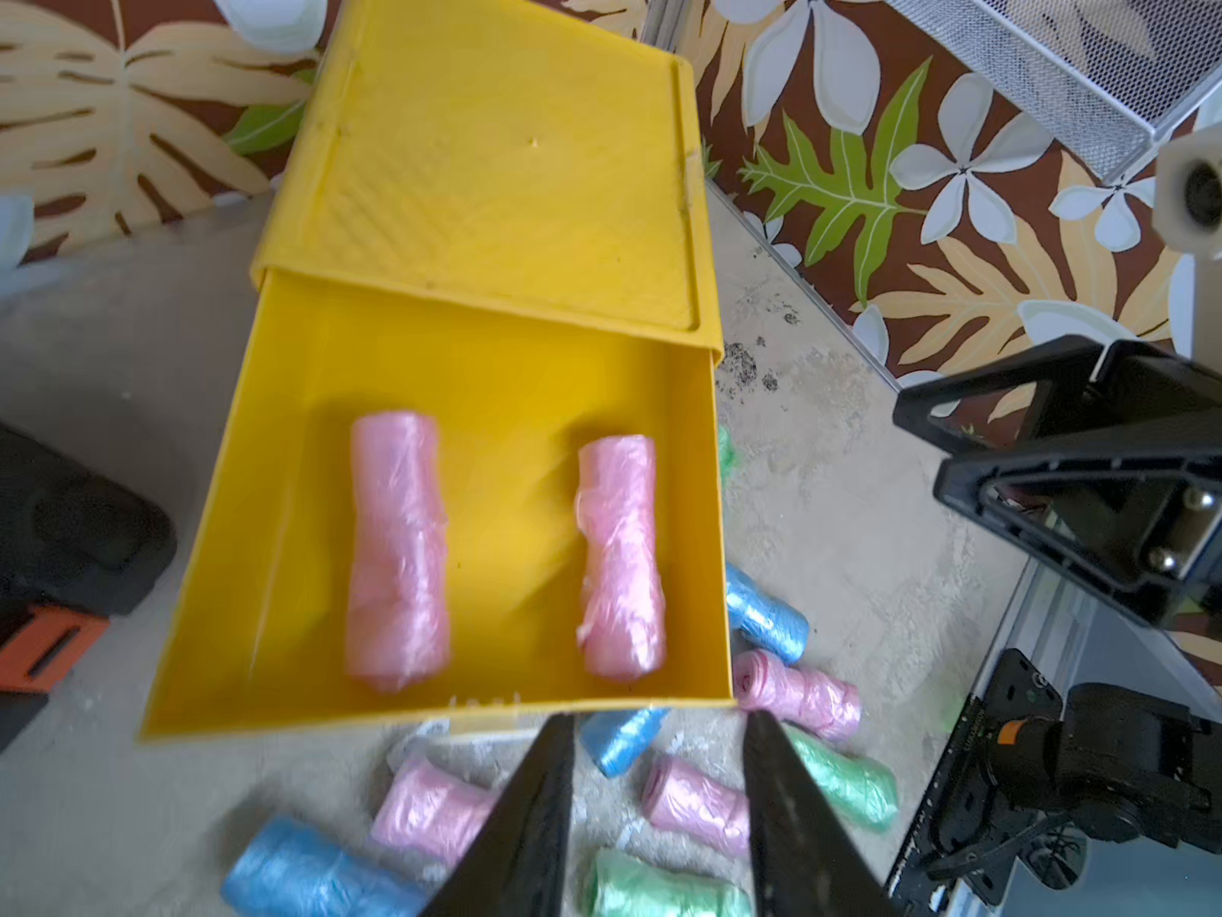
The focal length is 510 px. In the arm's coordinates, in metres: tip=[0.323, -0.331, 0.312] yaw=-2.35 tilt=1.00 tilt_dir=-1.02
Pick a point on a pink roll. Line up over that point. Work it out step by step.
Pink roll: at (398, 632)
Going straight down, the gripper lands at: (516, 741)
Error right in the image ≈ -0.064 m
Error up in the image ≈ 0.034 m
Image right, in the arm's axes = (cos(yaw), sin(yaw)) = (cos(-2.35), sin(-2.35)) = (-0.703, -0.711)
Image up, in the arm's axes = (-sin(yaw), cos(yaw)) = (0.711, -0.703)
Move = error right * image right + error up * image up = -0.064 * (-0.703, -0.711) + 0.034 * (0.711, -0.703) = (0.069, 0.022) m
New position = tip + move = (0.323, -0.331) + (0.069, 0.022) = (0.392, -0.309) m
Length of the move = sqrt(0.069^2 + 0.022^2) = 0.072 m
Lined up before the move (within 0.02 m)? 0.072 >= 0.02, so no
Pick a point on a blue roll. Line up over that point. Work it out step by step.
Blue roll: at (770, 622)
Going straight down, the gripper lands at: (516, 741)
Error right in the image ≈ 0.183 m
Error up in the image ≈ 0.077 m
Image right, in the arm's axes = (cos(yaw), sin(yaw)) = (cos(-2.35), sin(-2.35)) = (-0.703, -0.711)
Image up, in the arm's axes = (-sin(yaw), cos(yaw)) = (0.711, -0.703)
Move = error right * image right + error up * image up = 0.183 * (-0.703, -0.711) + 0.077 * (0.711, -0.703) = (-0.074, -0.184) m
New position = tip + move = (0.323, -0.331) + (-0.074, -0.184) = (0.249, -0.515) m
Length of the move = sqrt((-0.074)^2 + (-0.184)^2) = 0.198 m
Lined up before the move (within 0.02 m)? 0.198 >= 0.02, so no
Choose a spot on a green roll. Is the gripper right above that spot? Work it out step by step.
Green roll: at (632, 889)
Going straight down, the gripper lands at: (516, 741)
Error right in the image ≈ 0.074 m
Error up in the image ≈ -0.075 m
Image right, in the arm's axes = (cos(yaw), sin(yaw)) = (cos(-2.35), sin(-2.35)) = (-0.703, -0.711)
Image up, in the arm's axes = (-sin(yaw), cos(yaw)) = (0.711, -0.703)
Move = error right * image right + error up * image up = 0.074 * (-0.703, -0.711) + (-0.075) * (0.711, -0.703) = (-0.105, 0.000) m
New position = tip + move = (0.323, -0.331) + (-0.105, 0.000) = (0.218, -0.331) m
Length of the move = sqrt((-0.105)^2 + 0.000^2) = 0.105 m
Lined up (within 0.02 m)? 0.105 >= 0.02, so no
